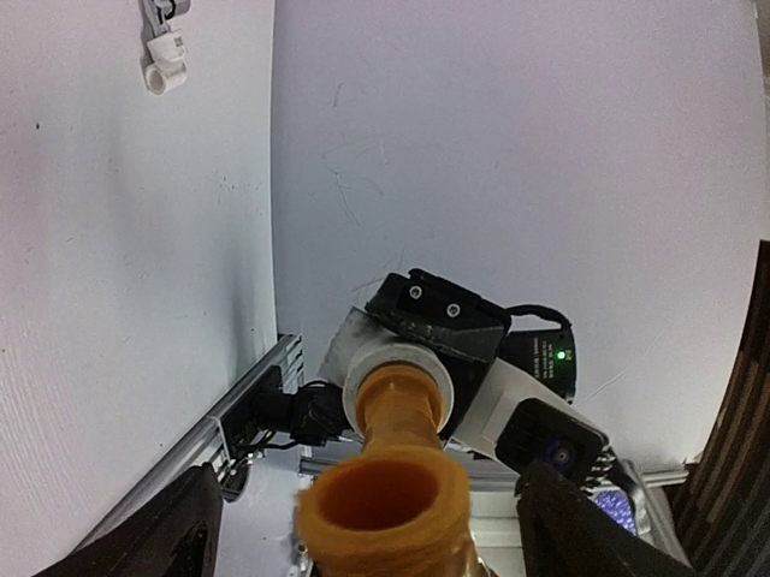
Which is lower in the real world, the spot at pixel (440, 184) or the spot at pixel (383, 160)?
The spot at pixel (383, 160) is lower.

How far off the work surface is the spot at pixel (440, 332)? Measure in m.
Its height is 0.292 m.

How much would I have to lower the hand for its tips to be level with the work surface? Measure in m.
The tips are 0.279 m up.

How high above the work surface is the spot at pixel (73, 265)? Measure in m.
Its height is 0.000 m.

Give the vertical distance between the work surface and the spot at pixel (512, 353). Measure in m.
Its height is 0.342 m.

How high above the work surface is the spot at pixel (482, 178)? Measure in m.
It's 0.353 m up.

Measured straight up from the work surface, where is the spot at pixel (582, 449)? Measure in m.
It's 0.361 m up.

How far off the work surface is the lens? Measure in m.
The camera is at 0.293 m.

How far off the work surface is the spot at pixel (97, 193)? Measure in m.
It's 0.000 m up.

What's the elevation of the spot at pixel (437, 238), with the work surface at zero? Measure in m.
It's 0.279 m up.

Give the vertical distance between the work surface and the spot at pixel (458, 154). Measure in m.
It's 0.312 m up.

